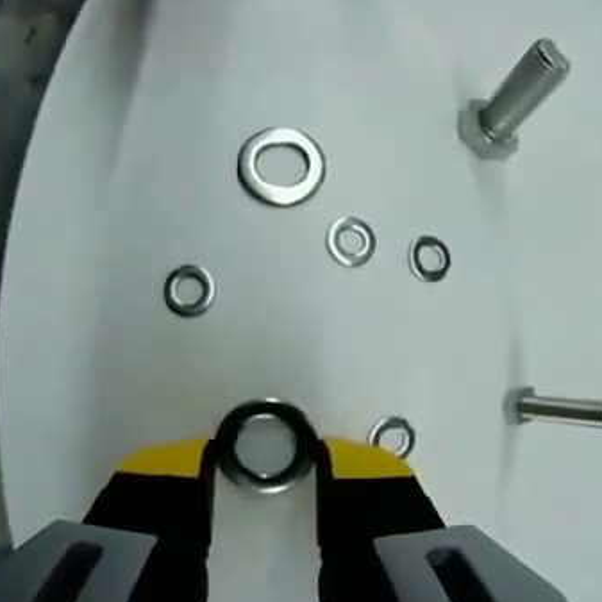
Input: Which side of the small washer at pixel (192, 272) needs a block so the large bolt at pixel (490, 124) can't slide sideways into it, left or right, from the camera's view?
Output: right
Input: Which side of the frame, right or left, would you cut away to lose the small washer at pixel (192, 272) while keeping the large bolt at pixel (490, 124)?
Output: left
